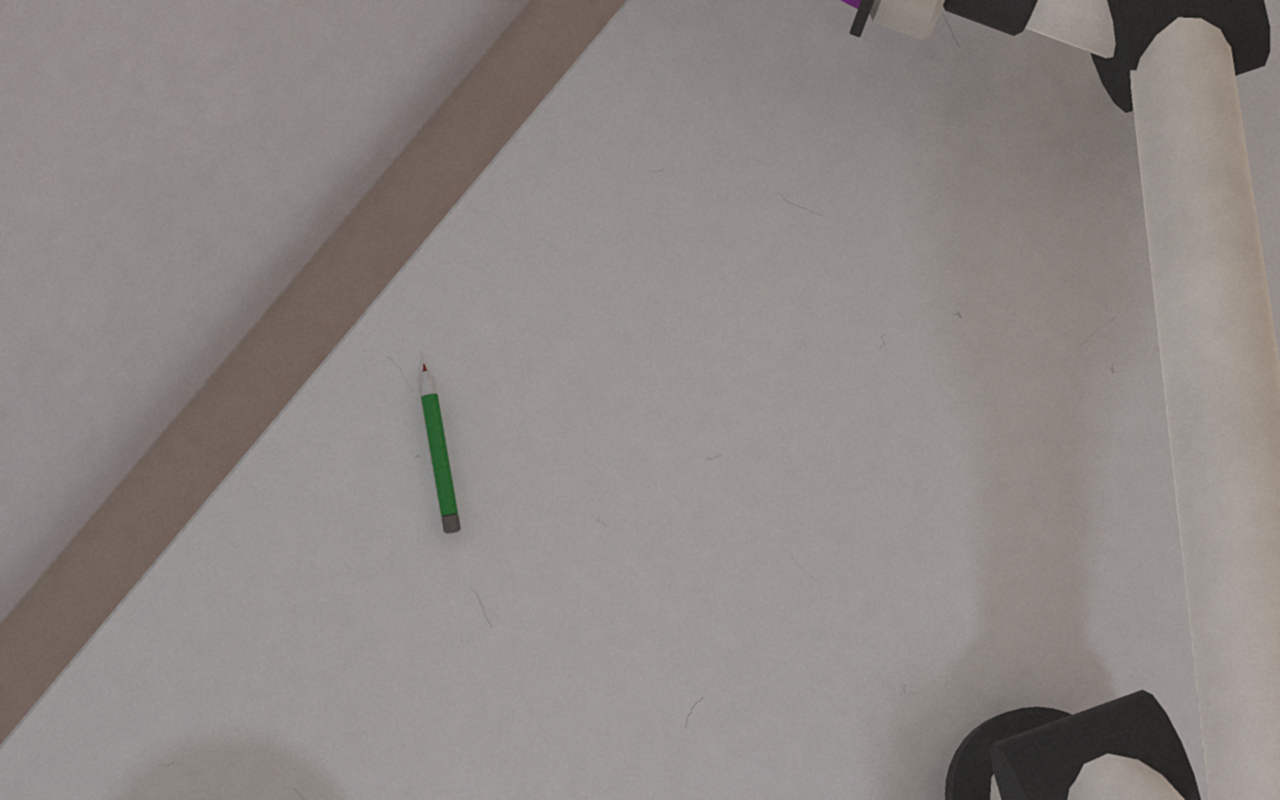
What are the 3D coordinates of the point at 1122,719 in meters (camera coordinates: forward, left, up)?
(0.967, -0.203, -0.135)

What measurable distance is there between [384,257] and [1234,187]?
53.1cm

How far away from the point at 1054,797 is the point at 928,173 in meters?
0.380

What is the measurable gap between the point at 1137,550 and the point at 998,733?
0.128 m

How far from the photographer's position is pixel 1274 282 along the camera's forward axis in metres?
1.194

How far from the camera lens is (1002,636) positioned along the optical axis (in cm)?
115.7

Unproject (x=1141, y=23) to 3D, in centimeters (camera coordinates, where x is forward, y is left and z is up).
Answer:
(110.2, -24.1, 18.1)

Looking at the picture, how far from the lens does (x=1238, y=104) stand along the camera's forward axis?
3.547ft

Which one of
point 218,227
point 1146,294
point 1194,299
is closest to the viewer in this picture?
point 1194,299

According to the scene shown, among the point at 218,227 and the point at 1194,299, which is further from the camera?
the point at 218,227

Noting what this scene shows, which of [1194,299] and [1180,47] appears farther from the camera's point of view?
[1180,47]

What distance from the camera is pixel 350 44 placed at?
41.41 inches

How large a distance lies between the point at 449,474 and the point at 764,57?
277 millimetres

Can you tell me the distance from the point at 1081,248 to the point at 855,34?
0.173m

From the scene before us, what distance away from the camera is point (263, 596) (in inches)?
45.58

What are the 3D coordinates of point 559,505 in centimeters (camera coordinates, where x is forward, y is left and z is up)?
(116.8, 4.1, -5.4)

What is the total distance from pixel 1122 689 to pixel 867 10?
361 millimetres

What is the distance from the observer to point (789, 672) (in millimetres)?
1153

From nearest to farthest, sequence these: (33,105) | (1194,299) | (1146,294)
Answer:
(33,105), (1194,299), (1146,294)

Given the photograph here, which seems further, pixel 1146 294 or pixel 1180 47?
pixel 1146 294

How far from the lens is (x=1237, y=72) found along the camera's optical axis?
1128 mm

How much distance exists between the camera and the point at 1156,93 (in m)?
1.078

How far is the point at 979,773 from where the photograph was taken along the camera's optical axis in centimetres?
111.0
